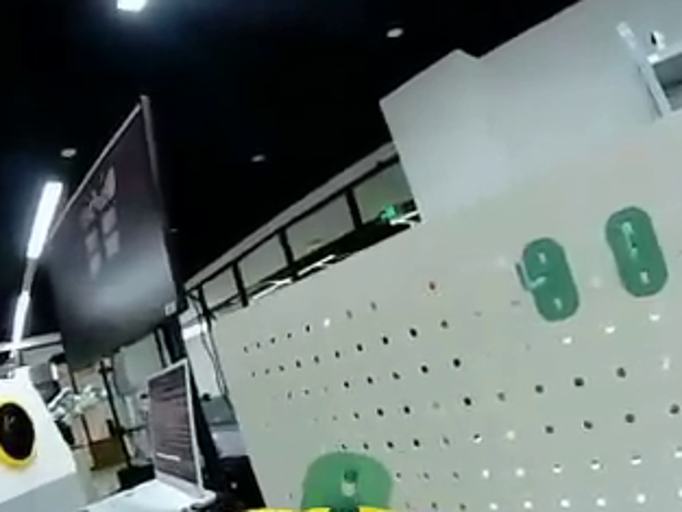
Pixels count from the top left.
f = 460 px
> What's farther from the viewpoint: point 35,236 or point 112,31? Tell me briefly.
Point 35,236.
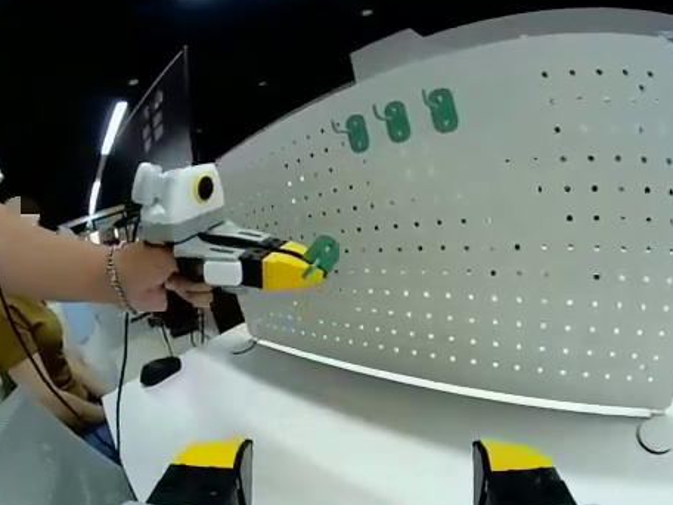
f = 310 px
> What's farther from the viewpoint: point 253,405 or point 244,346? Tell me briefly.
Point 244,346.
